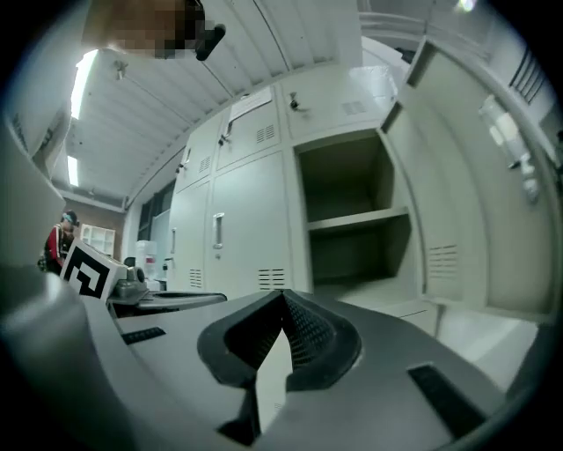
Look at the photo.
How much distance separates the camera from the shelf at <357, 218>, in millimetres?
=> 300 millimetres
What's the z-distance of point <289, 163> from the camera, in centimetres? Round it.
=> 33 centimetres
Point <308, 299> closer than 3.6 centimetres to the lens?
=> no
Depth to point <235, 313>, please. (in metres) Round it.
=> 0.07 metres
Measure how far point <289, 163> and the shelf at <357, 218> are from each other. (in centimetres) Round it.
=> 22 centimetres
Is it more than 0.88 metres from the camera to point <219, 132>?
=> no
